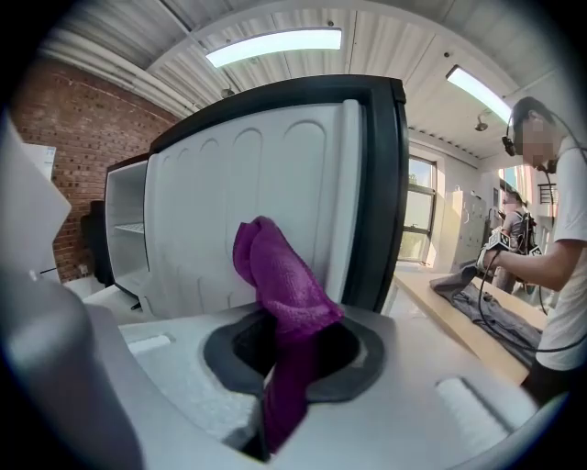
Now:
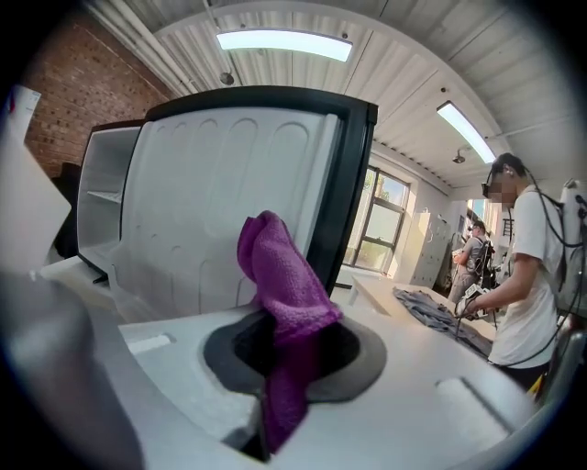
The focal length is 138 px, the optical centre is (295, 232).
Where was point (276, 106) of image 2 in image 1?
[279, 105]
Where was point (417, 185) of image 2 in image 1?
[444, 162]
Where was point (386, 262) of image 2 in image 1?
[424, 251]
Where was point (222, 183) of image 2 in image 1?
[236, 206]
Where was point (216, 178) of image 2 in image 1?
[229, 201]
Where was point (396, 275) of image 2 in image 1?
[436, 264]
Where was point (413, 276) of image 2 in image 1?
[453, 263]
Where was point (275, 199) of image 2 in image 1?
[299, 218]
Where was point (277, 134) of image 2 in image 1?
[287, 137]
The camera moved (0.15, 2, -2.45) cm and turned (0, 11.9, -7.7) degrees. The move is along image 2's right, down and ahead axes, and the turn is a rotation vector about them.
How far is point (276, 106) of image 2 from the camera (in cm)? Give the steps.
Match in image 1: (279, 105)
Lens distortion: too large to triangulate
Depth ≈ 12.9 cm
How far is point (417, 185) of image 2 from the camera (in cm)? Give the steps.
Match in image 1: (444, 162)
Lens distortion: too large to triangulate
Depth ≈ 229.1 cm
